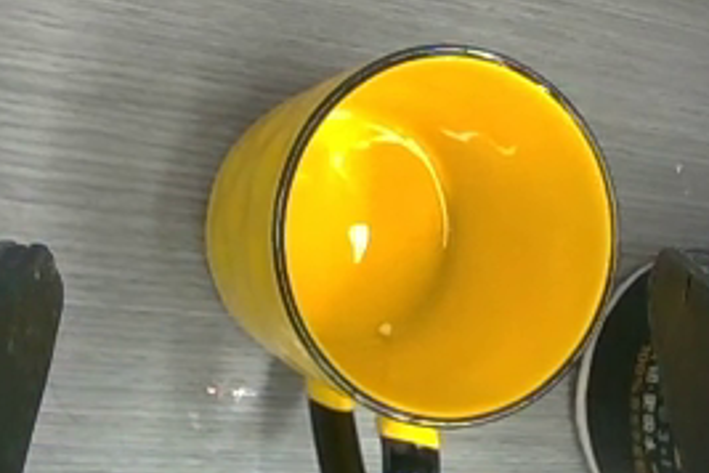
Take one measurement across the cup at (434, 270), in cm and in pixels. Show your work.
Real span ≈ 8.7 cm
Edge pixels: (335, 79), (507, 412)
Apparent span = √((507 − 335)² + (412 − 79)²) = 375 px
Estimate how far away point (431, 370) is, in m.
0.279
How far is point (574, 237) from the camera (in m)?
0.262
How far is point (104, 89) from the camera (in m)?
0.296
